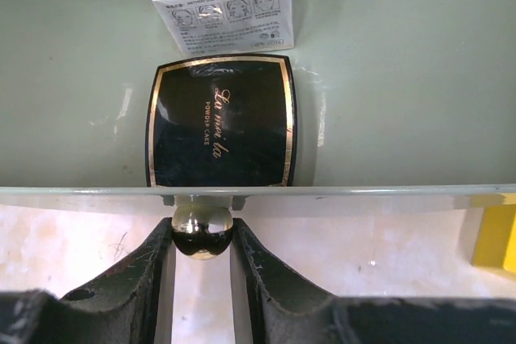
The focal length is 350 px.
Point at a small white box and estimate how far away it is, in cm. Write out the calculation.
Pixel: (225, 15)
Edges: (162, 17), (291, 17)
Size in the image = 291 - 162 = 129 px
Actual size ≈ 5.8 cm
Distance from the camera = focal length · actual size / size in the image = 350 · 5.8 / 129 = 15.7 cm
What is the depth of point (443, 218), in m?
0.17
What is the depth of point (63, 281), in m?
0.20
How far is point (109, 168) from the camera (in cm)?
18.2
